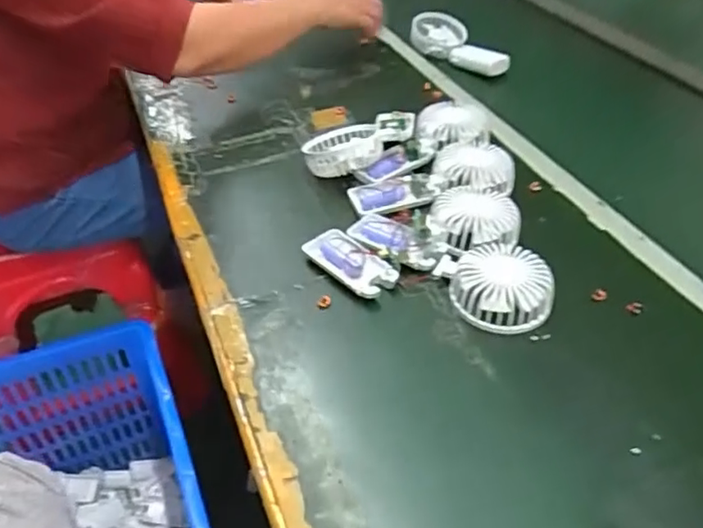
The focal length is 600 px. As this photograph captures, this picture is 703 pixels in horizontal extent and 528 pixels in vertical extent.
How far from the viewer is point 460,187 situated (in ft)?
2.041

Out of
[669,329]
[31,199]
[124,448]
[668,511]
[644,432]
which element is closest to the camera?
[668,511]

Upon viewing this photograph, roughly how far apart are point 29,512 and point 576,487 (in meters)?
0.340

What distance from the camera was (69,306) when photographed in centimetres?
142.8

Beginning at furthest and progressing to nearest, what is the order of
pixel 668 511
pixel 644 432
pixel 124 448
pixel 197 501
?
pixel 124 448
pixel 197 501
pixel 644 432
pixel 668 511

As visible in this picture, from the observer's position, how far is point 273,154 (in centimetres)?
72.6

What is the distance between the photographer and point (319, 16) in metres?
0.832

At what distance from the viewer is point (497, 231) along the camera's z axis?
0.574 meters

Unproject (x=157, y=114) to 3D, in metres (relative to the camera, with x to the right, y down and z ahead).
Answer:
(-0.262, -0.202, 0.816)

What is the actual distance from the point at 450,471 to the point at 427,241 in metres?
0.225

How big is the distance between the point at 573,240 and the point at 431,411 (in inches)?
10.40

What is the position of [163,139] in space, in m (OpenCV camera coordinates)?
(-0.237, -0.157, 0.761)

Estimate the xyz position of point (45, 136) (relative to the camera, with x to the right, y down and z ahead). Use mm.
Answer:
(-396, -165, 781)

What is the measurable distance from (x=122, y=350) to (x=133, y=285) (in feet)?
0.435

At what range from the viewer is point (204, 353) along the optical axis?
3.919ft

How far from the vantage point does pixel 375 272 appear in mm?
561

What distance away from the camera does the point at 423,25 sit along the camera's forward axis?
3.187 feet

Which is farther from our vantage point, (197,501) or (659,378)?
(197,501)

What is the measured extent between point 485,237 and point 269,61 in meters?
0.456

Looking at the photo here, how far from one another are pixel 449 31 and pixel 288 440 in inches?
28.65

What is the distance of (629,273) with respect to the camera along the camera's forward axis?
56.9 centimetres

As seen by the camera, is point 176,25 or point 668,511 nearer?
point 668,511

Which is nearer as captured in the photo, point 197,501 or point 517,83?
point 197,501
